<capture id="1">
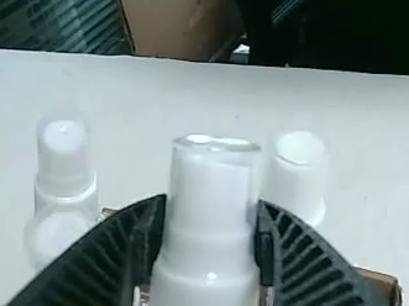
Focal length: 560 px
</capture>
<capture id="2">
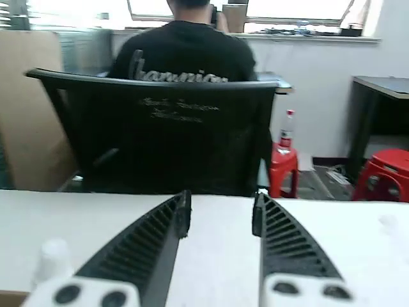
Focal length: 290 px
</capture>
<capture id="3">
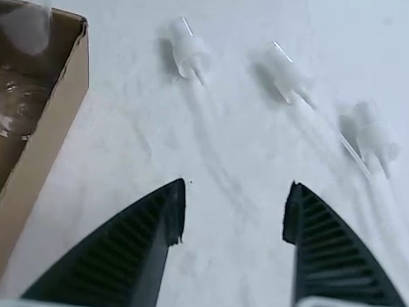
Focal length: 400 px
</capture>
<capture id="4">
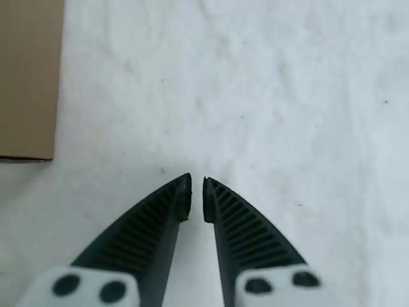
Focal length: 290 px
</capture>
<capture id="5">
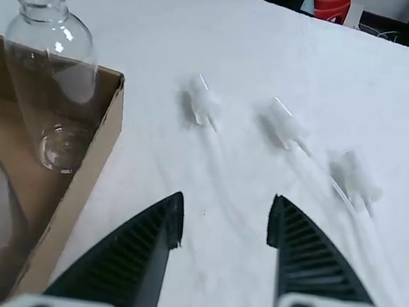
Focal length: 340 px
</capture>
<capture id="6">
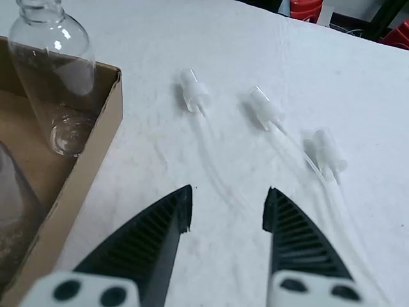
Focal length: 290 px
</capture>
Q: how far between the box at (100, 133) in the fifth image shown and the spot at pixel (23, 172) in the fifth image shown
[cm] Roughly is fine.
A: approximately 6 centimetres
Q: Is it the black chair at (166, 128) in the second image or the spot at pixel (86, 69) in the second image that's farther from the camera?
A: the spot at pixel (86, 69) in the second image
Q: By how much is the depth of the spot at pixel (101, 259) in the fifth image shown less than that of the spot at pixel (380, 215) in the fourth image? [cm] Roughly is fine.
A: 8 centimetres
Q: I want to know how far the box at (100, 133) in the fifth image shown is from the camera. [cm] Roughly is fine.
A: approximately 20 centimetres
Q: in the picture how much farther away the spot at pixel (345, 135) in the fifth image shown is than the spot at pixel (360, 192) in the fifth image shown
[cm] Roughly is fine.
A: approximately 4 centimetres
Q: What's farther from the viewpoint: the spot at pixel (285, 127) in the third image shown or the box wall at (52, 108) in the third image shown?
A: the spot at pixel (285, 127) in the third image shown
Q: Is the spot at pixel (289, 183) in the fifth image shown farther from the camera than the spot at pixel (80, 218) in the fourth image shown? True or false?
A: true
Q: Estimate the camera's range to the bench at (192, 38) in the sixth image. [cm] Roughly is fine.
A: approximately 33 centimetres
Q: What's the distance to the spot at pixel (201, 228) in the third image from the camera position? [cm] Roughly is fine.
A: approximately 21 centimetres
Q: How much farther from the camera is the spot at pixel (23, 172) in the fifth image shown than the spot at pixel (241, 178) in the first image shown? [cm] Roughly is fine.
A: 9 centimetres
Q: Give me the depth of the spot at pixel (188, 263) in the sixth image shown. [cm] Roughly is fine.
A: approximately 19 centimetres
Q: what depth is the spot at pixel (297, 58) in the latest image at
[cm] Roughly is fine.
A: approximately 35 centimetres
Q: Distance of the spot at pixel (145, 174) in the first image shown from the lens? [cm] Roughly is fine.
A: approximately 43 centimetres
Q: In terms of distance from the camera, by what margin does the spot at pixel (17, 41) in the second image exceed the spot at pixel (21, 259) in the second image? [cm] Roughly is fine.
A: approximately 63 centimetres
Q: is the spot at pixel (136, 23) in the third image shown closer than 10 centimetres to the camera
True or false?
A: false
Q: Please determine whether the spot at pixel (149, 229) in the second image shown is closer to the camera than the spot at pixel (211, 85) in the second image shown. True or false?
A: true
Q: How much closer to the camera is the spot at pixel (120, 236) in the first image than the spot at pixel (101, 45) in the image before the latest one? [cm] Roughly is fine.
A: 18 centimetres
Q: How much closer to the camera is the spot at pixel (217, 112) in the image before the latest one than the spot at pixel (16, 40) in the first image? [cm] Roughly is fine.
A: 78 centimetres
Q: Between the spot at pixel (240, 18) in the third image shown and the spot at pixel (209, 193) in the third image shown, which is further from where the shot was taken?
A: the spot at pixel (240, 18) in the third image shown
